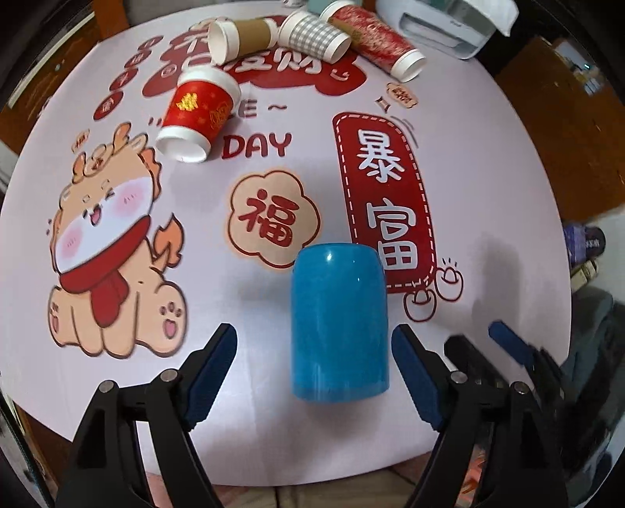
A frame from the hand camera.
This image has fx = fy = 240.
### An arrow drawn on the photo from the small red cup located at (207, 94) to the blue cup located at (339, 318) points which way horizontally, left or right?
Right.

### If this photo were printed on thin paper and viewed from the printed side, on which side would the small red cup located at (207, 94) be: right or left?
Left.

